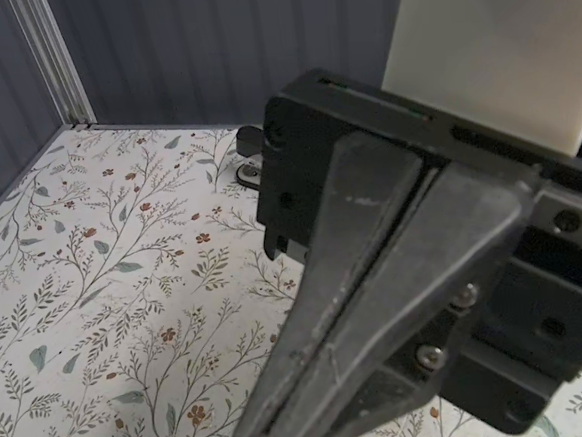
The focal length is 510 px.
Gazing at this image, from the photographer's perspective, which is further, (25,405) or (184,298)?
(184,298)

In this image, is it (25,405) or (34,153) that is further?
(34,153)

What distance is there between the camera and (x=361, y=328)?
0.102 m

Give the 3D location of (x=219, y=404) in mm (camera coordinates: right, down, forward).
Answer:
(-61, 148, 410)

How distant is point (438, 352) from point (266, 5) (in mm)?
631

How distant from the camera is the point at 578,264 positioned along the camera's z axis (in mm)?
138

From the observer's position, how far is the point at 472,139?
14.0cm

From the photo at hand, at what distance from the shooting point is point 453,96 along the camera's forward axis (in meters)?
0.146

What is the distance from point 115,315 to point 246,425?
442 millimetres

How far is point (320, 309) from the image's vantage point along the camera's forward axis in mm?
104

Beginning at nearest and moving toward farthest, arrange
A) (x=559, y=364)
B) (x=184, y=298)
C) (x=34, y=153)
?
1. (x=559, y=364)
2. (x=184, y=298)
3. (x=34, y=153)

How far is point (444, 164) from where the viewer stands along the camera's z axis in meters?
0.127

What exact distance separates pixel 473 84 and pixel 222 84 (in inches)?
26.43

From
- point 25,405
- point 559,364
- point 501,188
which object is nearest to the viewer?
point 501,188

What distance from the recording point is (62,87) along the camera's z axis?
2.699 feet

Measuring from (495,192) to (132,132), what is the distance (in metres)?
0.706

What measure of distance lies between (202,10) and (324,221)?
26.17 inches

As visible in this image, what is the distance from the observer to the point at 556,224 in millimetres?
135

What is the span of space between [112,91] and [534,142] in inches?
31.50

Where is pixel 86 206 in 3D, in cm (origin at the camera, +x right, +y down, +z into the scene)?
(-26.8, -1.3, 64.0)

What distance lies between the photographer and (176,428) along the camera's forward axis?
398 mm

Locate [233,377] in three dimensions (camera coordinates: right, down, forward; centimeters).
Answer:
(-5.1, 13.0, 42.8)

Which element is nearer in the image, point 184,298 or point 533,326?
point 533,326
